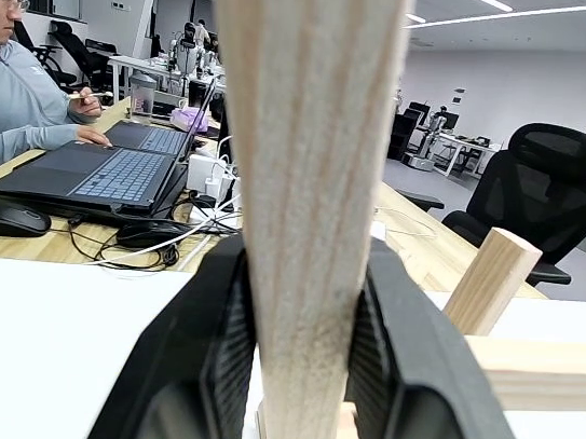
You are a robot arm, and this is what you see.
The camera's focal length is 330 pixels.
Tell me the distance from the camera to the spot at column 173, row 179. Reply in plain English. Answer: Close to 812 millimetres.
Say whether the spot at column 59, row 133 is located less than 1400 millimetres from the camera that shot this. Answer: yes
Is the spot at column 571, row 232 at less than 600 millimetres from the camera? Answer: no
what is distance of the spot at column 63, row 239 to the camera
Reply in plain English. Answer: About 532 millimetres from the camera.
